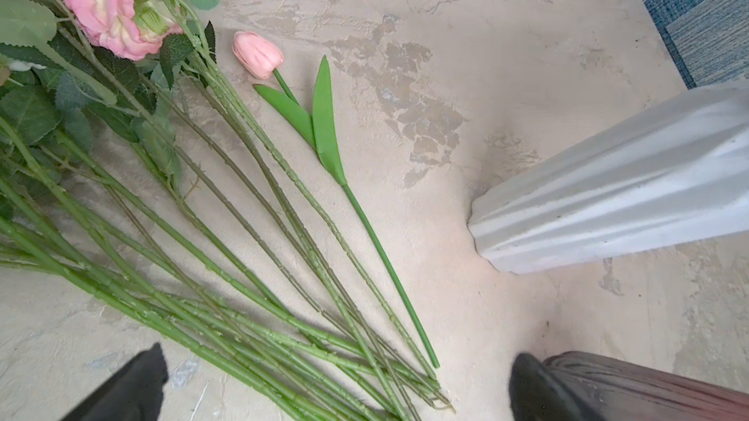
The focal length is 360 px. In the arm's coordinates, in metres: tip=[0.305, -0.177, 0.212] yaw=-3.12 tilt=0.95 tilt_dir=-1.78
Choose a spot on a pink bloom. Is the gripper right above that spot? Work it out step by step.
Pink bloom: pixel (256, 51)
Where the gripper would land: (264, 361)
Gap right in the image ≈ -0.031 m
Gap up in the image ≈ 0.231 m
Image right, in the arm's axes = (cos(yaw), sin(yaw)) = (cos(-3.12), sin(-3.12)) = (-1.000, -0.022)
Image up, in the arm's axes = (-sin(yaw), cos(yaw)) = (0.022, -1.000)
Move = gap right × image right + gap up × image up = -0.031 × (-1.000, -0.022) + 0.231 × (0.022, -1.000) = (0.036, -0.230) m
Target = tip + move = (0.305, -0.177) + (0.036, -0.230) = (0.341, -0.407) m
Length of the move = √(0.036² + (-0.230)²) = 0.233 m
Lined up (within 0.02 m)? 0.233 ≥ 0.02, so no
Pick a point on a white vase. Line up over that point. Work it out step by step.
White vase: pixel (734, 156)
Where the gripper would land: (264, 361)
Gap right in the image ≈ 0.205 m
Gap up in the image ≈ 0.089 m
Image right, in the arm's axes = (cos(yaw), sin(yaw)) = (cos(-3.12), sin(-3.12)) = (-1.000, -0.022)
Image up, in the arm's axes = (-sin(yaw), cos(yaw)) = (0.022, -1.000)
Move = gap right × image right + gap up × image up = 0.205 × (-1.000, -0.022) + 0.089 × (0.022, -1.000) = (-0.203, -0.094) m
Target = tip + move = (0.305, -0.177) + (-0.203, -0.094) = (0.102, -0.271) m
Length of the move = √((-0.203)² + (-0.094)²) = 0.224 m
Already lined up (within 0.02 m)? 0.224 ≥ 0.02, so no
